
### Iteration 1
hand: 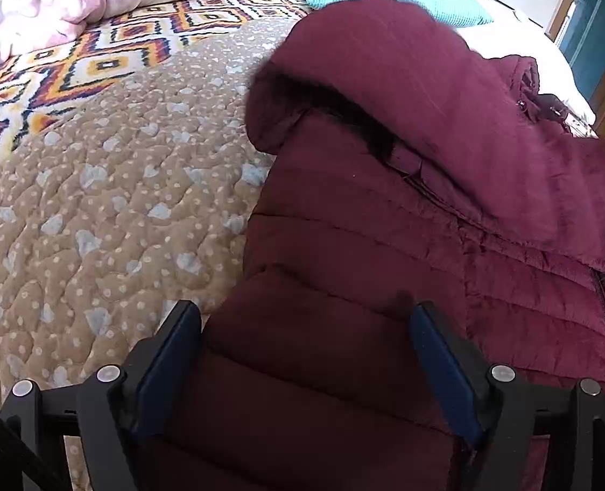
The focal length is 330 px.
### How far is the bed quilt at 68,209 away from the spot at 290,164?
~12.1 cm.

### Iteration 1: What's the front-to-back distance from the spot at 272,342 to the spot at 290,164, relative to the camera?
~6.2 cm.

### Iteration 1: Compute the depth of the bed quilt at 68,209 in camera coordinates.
~13.9 cm.


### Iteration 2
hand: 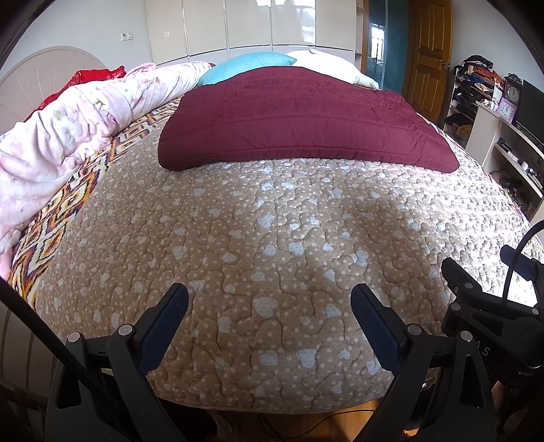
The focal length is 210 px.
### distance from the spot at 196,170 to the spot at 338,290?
~25.5 cm.

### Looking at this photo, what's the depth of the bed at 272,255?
~18.5 cm.

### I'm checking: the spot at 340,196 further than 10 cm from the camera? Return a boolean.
True

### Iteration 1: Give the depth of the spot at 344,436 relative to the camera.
~9.1 cm.

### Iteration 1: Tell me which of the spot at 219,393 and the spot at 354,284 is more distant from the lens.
The spot at 354,284.

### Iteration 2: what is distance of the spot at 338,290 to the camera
~15.5 cm.

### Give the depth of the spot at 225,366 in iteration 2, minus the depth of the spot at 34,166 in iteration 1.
-2.5 cm.

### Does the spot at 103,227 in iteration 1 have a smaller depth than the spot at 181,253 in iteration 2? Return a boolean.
True

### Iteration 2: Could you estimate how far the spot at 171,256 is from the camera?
~18.8 cm.

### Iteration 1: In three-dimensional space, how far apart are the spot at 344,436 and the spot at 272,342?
~3.9 cm.

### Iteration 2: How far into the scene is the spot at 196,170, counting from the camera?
~29.4 cm.

